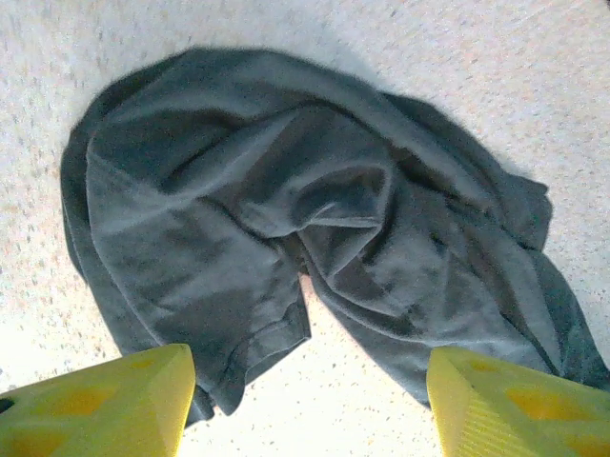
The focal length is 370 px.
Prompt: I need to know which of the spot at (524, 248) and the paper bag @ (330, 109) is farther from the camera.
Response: Not in view

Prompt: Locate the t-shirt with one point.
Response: (287, 190)

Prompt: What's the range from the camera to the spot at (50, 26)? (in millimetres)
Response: 237

